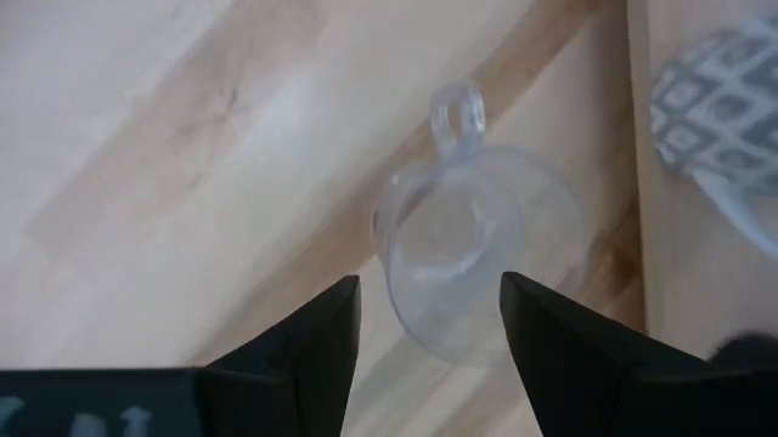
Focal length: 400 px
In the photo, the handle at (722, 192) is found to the right of the gripper.
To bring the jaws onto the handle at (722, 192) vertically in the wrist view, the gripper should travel 0.2 inches up.
